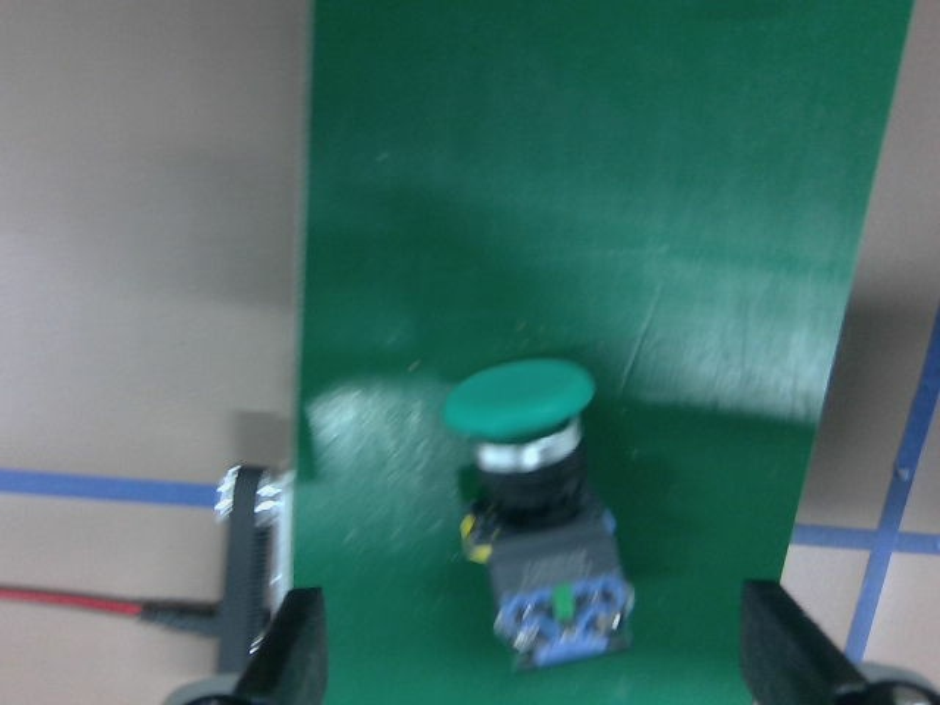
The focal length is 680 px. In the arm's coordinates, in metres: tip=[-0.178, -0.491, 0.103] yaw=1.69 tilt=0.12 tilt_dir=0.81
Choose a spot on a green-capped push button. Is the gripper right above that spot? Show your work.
Green-capped push button: at (514, 403)
Where the gripper would land: (517, 563)
Gap right in the image ≈ 0.001 m
Gap up in the image ≈ 0.039 m
Image right, in the arm's axes = (cos(yaw), sin(yaw)) = (cos(1.69), sin(1.69)) = (-0.119, 0.993)
Image up, in the arm's axes = (-sin(yaw), cos(yaw)) = (-0.993, -0.119)
Move = gap right · image right + gap up · image up = 0.001 · (-0.119, 0.993) + 0.039 · (-0.993, -0.119) = (-0.039, -0.004) m
Goal = tip + move = (-0.178, -0.491) + (-0.039, -0.004) = (-0.217, -0.495) m
Length of the move = √((-0.039)² + (-0.004)²) = 0.039 m
Lined up (within 0.02 m)? 0.039 ≥ 0.02, so no
